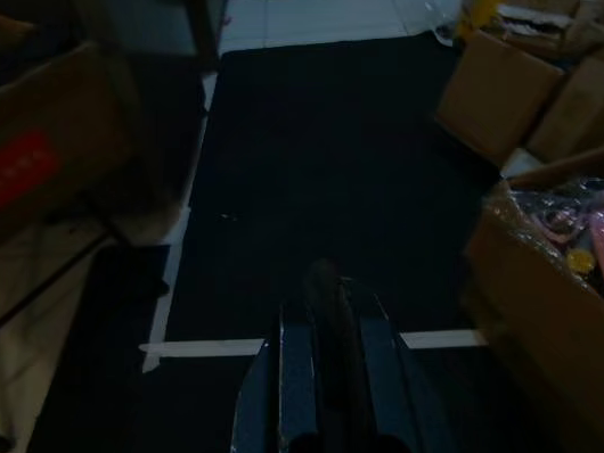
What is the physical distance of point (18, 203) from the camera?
0.605m

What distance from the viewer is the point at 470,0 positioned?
147.3 centimetres

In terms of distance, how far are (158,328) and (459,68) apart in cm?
93.1

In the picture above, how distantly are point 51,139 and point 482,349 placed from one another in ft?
2.628

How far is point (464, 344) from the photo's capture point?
34.81 inches

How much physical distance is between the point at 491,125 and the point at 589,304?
0.615 metres

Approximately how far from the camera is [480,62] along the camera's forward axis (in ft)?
3.614

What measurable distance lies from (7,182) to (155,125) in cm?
49.1

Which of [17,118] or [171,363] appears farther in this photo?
[171,363]

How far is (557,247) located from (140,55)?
0.846m

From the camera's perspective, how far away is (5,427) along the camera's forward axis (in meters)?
0.849

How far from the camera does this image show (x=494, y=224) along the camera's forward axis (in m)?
0.707

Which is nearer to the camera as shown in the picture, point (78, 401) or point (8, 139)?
point (8, 139)

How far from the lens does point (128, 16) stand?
35.94 inches

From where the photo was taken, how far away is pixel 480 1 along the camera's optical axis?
4.620 ft

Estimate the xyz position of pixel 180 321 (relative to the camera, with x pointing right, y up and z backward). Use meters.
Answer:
(-0.257, -0.202, -0.973)

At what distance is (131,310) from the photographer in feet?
3.297

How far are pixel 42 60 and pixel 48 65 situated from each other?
5.2 centimetres

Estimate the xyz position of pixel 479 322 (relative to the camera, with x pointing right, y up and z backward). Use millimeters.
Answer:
(337, -184, -892)

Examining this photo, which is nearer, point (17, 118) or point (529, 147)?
point (17, 118)

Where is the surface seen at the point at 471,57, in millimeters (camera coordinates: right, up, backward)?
(402, 402, -1123)
